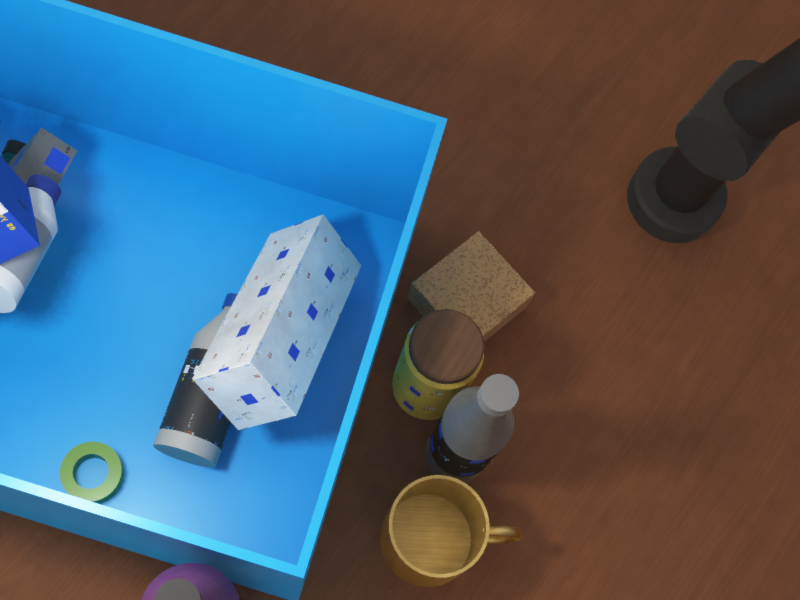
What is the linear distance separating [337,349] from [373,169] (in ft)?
0.593

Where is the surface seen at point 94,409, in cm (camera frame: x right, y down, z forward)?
(-28.9, 10.4, 107.1)

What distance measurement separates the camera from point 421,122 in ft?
3.182

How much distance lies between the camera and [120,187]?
114.8 centimetres

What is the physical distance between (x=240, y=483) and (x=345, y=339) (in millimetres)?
174

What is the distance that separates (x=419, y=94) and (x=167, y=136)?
275 millimetres

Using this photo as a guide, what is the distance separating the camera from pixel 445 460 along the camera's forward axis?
3.339 ft

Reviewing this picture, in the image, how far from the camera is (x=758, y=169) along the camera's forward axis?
1236mm

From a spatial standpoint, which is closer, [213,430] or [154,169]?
[213,430]

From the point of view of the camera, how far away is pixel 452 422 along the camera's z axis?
0.951 metres

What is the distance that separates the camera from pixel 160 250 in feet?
3.708

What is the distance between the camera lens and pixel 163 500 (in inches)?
41.31

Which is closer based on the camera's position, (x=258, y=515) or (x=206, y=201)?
(x=258, y=515)

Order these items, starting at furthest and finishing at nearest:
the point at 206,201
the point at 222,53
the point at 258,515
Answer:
the point at 206,201 → the point at 258,515 → the point at 222,53

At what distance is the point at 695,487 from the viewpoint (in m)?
1.109

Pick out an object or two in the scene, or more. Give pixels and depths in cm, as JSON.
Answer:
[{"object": "jar", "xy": [437, 362], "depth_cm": 97.6}, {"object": "bottle", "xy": [473, 429], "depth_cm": 93.1}]

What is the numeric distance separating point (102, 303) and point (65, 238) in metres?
0.079

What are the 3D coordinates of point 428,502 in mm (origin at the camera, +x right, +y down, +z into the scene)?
(27, 192, 1073)
